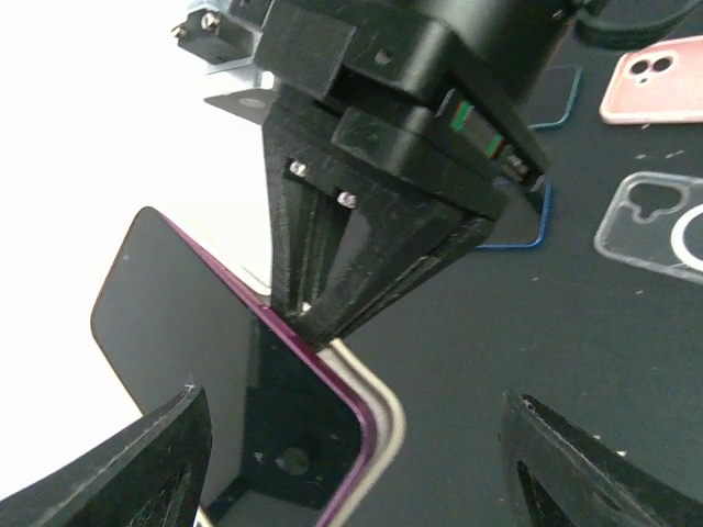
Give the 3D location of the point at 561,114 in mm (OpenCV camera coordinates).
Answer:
(210, -152, 430)

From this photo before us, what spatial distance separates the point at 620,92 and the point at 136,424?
1.543 ft

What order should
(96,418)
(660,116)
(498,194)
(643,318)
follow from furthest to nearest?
(96,418) → (660,116) → (643,318) → (498,194)

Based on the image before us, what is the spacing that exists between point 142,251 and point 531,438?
0.167 m

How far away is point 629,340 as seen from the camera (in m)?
0.327

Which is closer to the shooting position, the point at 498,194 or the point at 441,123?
the point at 441,123

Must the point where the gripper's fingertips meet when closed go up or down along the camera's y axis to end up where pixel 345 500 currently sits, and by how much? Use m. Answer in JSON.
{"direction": "down", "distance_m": 0.035}

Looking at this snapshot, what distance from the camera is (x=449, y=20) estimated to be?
0.314 feet

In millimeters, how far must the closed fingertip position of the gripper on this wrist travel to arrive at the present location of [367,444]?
30

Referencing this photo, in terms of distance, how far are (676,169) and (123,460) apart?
42.4 centimetres

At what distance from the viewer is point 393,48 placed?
7.6cm

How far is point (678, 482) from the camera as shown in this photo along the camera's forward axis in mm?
281

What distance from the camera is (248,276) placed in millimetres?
158

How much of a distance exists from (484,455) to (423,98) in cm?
36.6

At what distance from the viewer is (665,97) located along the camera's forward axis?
36.7 centimetres

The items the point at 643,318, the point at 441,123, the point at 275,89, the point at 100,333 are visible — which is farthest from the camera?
the point at 643,318

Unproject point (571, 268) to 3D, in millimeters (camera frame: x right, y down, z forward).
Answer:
(192, 2, 376)

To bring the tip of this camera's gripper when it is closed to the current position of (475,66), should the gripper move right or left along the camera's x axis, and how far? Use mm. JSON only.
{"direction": "right", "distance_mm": 22}

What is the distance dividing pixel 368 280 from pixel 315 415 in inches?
1.76

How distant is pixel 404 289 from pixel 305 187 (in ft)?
0.148

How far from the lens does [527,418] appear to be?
79 millimetres

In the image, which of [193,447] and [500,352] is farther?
[500,352]

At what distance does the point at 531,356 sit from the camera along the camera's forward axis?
37.3cm

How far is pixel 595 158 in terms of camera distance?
0.396m

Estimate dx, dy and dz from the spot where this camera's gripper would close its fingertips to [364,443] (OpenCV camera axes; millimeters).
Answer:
(3, 16, 25)

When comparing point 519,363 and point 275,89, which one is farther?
point 519,363

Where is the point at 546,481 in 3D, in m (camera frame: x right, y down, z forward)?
(0.033, 0.037, 0.073)
